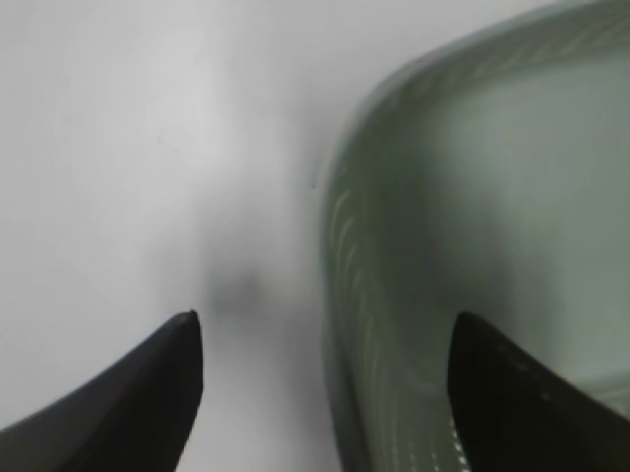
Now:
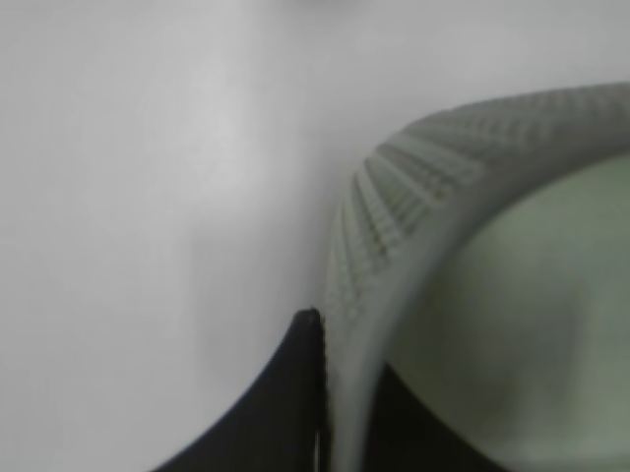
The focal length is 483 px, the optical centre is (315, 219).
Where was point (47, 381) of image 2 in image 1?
[16, 413]
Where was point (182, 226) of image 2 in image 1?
[161, 237]
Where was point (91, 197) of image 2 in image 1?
[52, 206]
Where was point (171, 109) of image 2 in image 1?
[142, 101]
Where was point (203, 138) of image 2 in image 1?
[181, 134]
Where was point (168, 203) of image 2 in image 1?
[144, 210]
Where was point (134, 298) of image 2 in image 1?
[109, 319]
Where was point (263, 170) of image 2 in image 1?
[253, 170]
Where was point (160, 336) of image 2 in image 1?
hidden
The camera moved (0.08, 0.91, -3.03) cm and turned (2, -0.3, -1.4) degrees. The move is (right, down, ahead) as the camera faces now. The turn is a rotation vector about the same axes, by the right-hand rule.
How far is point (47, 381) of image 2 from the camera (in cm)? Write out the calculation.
Match in image 1: (16, 413)
Lens distortion: small
Corrected for the turn = (16, 413) rotated by (-2, 0.3, 1.4) degrees = (10, 425)
Disparity in y = 425 - 381 = 44 px
Pixels from centre = 425 - 219 = 206 px
Depth = (focal length · move down - pixels from centre · move ahead) / disparity = (483 · 0.91 - 206 · (-3.03)) / 44 = (439.53 - (-624.18)) / 44 = 1063.71 / 44 = 24.2 cm
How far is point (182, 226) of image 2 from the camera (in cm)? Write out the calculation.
Match in image 1: (161, 237)
Lens distortion: small
Corrected for the turn = (161, 237) rotated by (-2, 0.3, 1.4) degrees = (163, 250)
Disparity in y = 250 - 226 = 24 px
Pixels from centre = 250 - 219 = 31 px
Depth = (focal length · move down - pixels from centre · move ahead) / disparity = (483 · 0.91 - 31 · (-3.03)) / 24 = (439.53 - (-93.93)) / 24 = 533.46 / 24 = 22.2 cm
